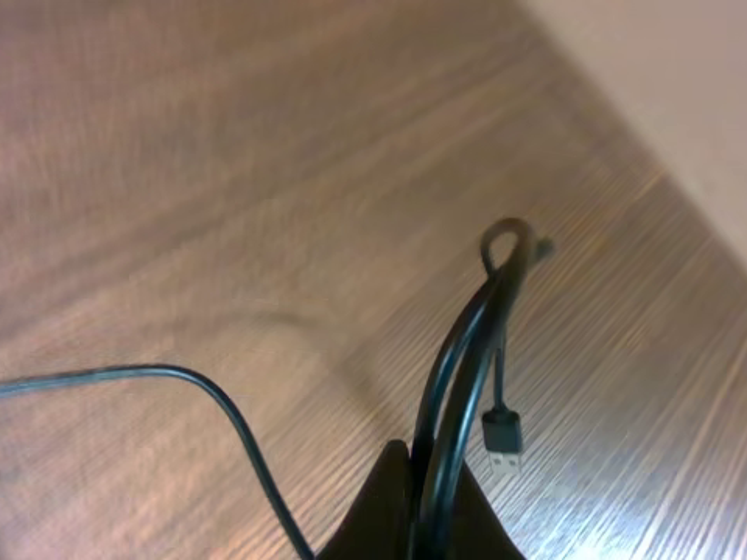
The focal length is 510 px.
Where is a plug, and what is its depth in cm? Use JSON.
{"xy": [501, 420], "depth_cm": 25.0}
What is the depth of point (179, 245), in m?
0.217
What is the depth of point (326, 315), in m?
0.233
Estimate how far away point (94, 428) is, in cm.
18.5
